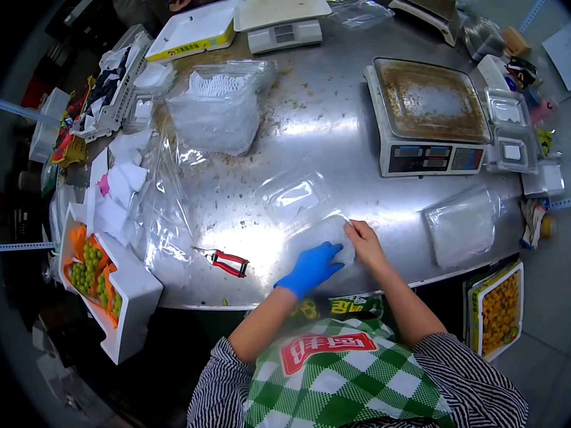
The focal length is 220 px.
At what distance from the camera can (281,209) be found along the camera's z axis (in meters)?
0.546

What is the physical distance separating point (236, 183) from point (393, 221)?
42.1 cm

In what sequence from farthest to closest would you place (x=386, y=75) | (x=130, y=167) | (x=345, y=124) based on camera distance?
1. (x=130, y=167)
2. (x=345, y=124)
3. (x=386, y=75)

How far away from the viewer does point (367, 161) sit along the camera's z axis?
0.524m

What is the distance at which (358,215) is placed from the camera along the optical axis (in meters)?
0.522

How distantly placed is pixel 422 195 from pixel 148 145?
87.6 centimetres

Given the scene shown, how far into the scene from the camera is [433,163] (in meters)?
0.462

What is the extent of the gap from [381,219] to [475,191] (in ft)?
1.063

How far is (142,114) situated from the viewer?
634 millimetres

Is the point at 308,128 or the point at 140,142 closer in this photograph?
the point at 308,128

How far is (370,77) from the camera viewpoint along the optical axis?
1.486 ft

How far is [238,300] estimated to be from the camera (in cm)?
55.2

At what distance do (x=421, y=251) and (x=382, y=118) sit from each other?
35.7 cm

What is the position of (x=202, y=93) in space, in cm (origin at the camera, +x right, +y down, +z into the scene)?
(-21.5, -30.2, 46.5)

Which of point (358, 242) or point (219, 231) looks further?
point (219, 231)

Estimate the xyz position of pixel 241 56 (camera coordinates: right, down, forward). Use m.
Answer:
(-0.169, -0.546, 0.606)

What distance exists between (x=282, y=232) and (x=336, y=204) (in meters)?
0.152

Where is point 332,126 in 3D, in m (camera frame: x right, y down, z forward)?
(0.121, -0.236, 0.542)

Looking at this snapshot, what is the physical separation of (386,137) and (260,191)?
13.18 inches

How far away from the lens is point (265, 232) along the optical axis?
552 mm

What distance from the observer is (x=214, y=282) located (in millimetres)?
565

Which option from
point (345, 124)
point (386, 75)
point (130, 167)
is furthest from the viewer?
point (130, 167)

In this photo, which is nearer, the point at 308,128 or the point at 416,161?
the point at 416,161
